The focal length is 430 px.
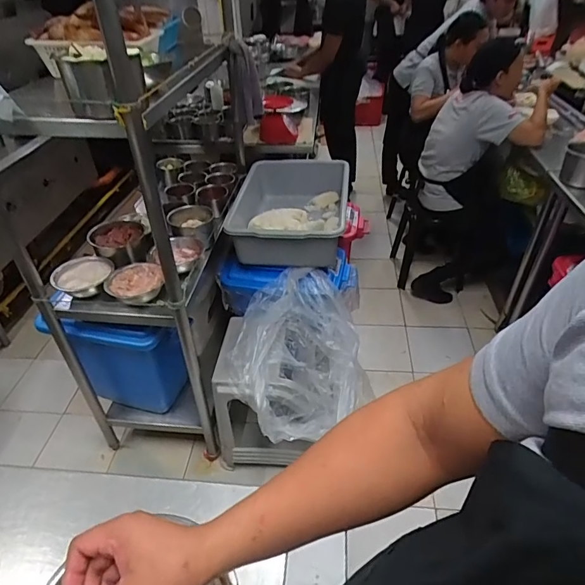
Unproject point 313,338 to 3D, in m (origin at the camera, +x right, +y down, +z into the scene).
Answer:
(0.074, 0.161, 1.508)

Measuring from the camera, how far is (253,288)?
1600 millimetres

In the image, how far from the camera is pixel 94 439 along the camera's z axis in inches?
69.22

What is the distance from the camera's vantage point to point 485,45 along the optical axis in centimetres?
175.7

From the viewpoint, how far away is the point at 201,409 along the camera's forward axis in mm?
1464

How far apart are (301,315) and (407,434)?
1.113 m

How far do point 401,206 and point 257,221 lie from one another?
144.8cm

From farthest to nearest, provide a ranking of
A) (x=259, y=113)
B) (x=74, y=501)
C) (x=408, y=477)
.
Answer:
1. (x=259, y=113)
2. (x=74, y=501)
3. (x=408, y=477)

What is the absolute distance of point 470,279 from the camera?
227.1cm

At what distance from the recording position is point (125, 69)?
829mm

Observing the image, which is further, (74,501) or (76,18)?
(76,18)

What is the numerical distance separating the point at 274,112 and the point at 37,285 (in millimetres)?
1222

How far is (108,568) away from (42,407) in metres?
1.966

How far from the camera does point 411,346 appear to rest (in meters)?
2.016

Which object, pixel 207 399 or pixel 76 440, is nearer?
pixel 207 399

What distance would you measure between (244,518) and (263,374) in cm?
95.8

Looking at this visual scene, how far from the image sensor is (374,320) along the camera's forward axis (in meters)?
2.177

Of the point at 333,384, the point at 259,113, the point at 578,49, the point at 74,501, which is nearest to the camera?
the point at 74,501

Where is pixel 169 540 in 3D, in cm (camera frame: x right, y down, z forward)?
(-11.8, 23.8, 41.1)

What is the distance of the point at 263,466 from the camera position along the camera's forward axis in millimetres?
1605

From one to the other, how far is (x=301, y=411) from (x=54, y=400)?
54.63 inches

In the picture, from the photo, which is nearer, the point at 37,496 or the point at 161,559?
the point at 161,559

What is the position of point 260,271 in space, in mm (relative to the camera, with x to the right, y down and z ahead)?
(-118, -76, 1588)
